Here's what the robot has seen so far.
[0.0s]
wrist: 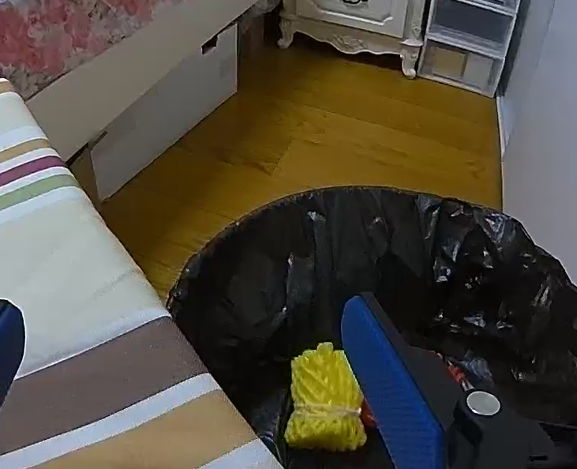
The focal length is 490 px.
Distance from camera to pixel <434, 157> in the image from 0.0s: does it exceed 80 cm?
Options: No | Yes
Yes
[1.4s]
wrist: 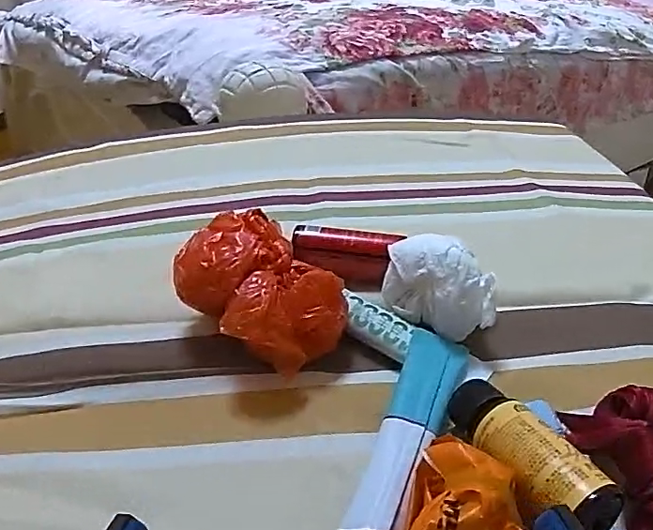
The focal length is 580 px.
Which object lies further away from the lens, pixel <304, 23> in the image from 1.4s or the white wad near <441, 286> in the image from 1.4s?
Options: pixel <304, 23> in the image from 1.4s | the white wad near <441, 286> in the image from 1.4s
pixel <304, 23> in the image from 1.4s
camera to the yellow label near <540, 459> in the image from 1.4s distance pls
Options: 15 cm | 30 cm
15 cm
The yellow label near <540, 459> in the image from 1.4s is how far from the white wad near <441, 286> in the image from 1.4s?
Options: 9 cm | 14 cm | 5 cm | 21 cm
9 cm
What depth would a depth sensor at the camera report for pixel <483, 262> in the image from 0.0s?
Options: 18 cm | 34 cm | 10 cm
34 cm
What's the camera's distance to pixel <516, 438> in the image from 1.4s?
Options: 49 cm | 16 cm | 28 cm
16 cm
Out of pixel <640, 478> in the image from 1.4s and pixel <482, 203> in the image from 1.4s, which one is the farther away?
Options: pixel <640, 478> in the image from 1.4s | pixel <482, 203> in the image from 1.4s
pixel <482, 203> in the image from 1.4s
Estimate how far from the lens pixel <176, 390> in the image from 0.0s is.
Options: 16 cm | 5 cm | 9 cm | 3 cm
16 cm
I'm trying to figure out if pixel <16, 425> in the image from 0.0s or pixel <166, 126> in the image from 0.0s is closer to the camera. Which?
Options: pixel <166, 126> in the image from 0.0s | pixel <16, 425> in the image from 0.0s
pixel <16, 425> in the image from 0.0s
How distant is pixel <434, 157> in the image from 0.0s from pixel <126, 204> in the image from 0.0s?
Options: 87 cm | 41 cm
87 cm
